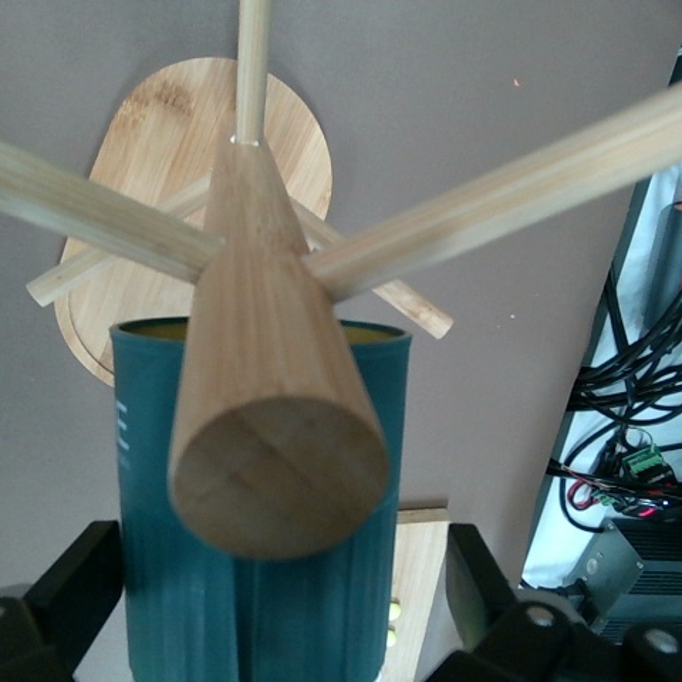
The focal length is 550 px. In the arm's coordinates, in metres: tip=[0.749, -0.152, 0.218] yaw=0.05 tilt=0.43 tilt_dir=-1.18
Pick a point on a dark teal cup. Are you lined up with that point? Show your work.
Dark teal cup: pixel (215, 617)
Going straight down, the gripper lands at: (248, 283)
Gap right in the image ≈ -0.016 m
Gap up in the image ≈ 0.037 m, ignoring height (the point only appears below the landing spot because of the viewpoint)
Image right, in the arm's axes = (cos(yaw), sin(yaw)) = (cos(0.05), sin(0.05)) = (0.999, 0.050)
Image up, in the arm's axes = (-sin(yaw), cos(yaw)) = (-0.050, 0.999)
Move = gap right × image right + gap up × image up = -0.016 × (0.999, 0.050) + 0.037 × (-0.050, 0.999) = (-0.018, 0.036) m
New position = tip + move = (0.749, -0.152) + (-0.018, 0.036) = (0.731, -0.116) m
Distance to move = √((-0.018)² + 0.036²) = 0.040 m
Lined up (within 0.02 m)? 0.040 ≥ 0.02, so no
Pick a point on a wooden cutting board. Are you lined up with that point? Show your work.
Wooden cutting board: pixel (164, 128)
Going straight down, the gripper lands at: (248, 283)
Gap right in the image ≈ -0.038 m
Gap up in the image ≈ 0.098 m
Image right, in the arm's axes = (cos(yaw), sin(yaw)) = (cos(0.05), sin(0.05)) = (0.999, 0.050)
Image up, in the arm's axes = (-sin(yaw), cos(yaw)) = (-0.050, 0.999)
Move = gap right × image right + gap up × image up = -0.038 × (0.999, 0.050) + 0.098 × (-0.050, 0.999) = (-0.043, 0.096) m
New position = tip + move = (0.749, -0.152) + (-0.043, 0.096) = (0.706, -0.056) m
Distance to move = √((-0.043)² + 0.096²) = 0.105 m
Lined up (within 0.02 m)? 0.105 ≥ 0.02, so no
